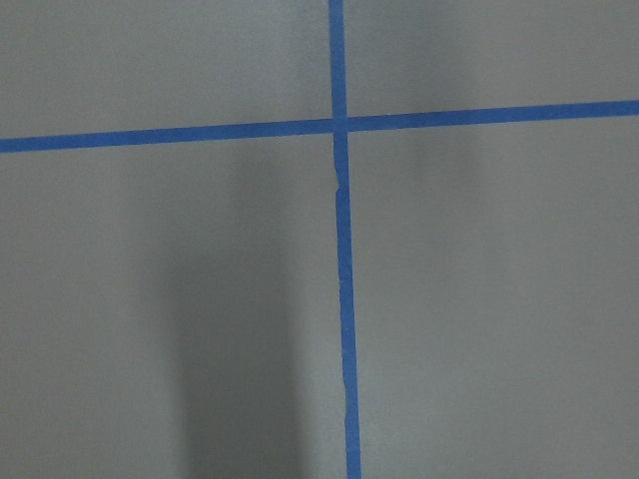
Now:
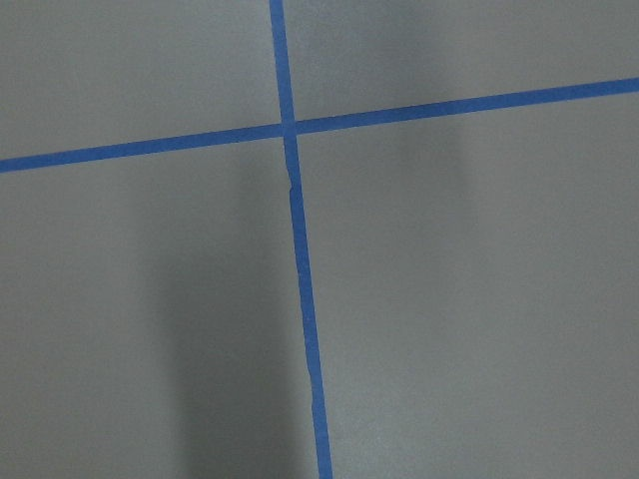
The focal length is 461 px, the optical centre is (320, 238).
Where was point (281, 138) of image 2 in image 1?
[330, 134]
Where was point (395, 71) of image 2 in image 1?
[459, 70]
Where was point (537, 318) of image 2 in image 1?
[589, 343]
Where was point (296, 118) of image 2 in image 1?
[348, 114]
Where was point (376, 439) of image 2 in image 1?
[410, 457]
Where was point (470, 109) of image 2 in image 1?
[536, 117]
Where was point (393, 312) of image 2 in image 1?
[438, 327]
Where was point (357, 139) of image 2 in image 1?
[413, 141]
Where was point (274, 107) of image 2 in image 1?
[325, 101]
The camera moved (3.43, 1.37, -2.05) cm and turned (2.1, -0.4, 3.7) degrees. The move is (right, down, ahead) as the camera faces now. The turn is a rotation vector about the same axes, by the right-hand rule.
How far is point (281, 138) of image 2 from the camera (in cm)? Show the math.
Same point in image 1: (330, 134)
Lens distortion: small
Without the rotation = (330, 134) rotated by (-2.1, 0.4, -3.7) degrees = (327, 151)
Shift in x = 327 - 281 = 46 px
Pixels from centre = 327 - 320 = 7 px
Depth = (focal length × move right - pixels from centre × move ahead) / shift = (461 × 3.43 - 7 × (-2.05)) / 46 = (1581.23 - (-14.35)) / 46 = 1595.58 / 46 = 34.7 cm
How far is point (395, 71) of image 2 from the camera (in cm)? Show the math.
Same point in image 1: (459, 70)
Lens distortion: small
Without the rotation = (459, 70) rotated by (-2.1, 0.4, -3.7) degrees = (450, 80)
Shift in x = 450 - 395 = 55 px
Pixels from centre = 450 - 320 = 130 px
Depth = (focal length × move right - pixels from centre × move ahead) / shift = (461 × 3.43 - 130 × (-2.05)) / 55 = (1581.23 - (-266.5)) / 55 = 1847.73 / 55 = 33.6 cm
